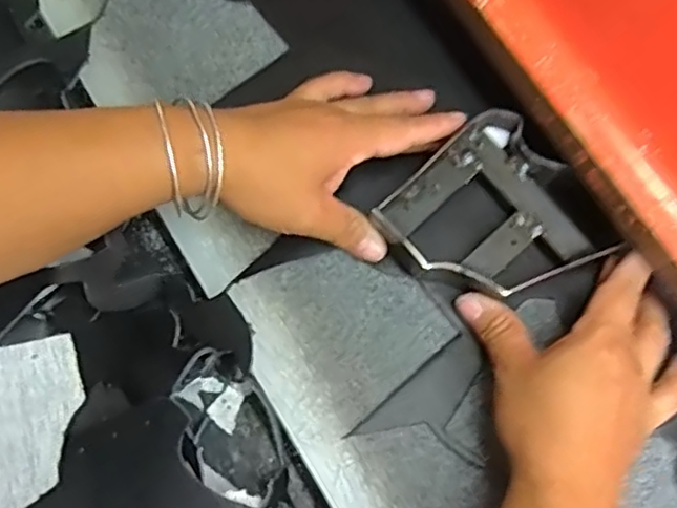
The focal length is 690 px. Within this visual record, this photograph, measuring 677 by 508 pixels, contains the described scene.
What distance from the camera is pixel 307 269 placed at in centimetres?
40.5

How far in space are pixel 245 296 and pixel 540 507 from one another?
191mm

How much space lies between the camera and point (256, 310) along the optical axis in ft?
1.297

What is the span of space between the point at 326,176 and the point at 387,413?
13.6 centimetres

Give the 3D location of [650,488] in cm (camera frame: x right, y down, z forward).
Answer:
(17.6, 13.2, 38.6)

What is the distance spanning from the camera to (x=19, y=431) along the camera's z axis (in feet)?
1.207

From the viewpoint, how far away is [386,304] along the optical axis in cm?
40.6

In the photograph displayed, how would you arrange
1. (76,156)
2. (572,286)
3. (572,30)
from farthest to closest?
1. (572,286)
2. (572,30)
3. (76,156)

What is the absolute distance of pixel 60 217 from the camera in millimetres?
326

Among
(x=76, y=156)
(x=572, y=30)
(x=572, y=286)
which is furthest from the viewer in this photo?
(x=572, y=286)

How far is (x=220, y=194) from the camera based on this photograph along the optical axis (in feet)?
1.162

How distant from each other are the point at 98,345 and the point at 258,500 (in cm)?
13.5

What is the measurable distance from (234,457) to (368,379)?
0.094 meters

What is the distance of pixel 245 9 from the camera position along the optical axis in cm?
45.0

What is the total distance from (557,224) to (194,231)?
22.0 cm

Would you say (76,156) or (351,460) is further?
(351,460)

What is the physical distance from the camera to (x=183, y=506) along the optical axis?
355 mm

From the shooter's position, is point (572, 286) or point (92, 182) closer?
point (92, 182)

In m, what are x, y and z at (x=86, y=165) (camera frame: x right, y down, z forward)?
(-0.119, -0.042, 0.323)

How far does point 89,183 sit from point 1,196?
3.8cm

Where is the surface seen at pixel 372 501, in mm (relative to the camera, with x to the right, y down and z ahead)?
(18, 135, 373)

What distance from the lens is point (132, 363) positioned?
0.415 m
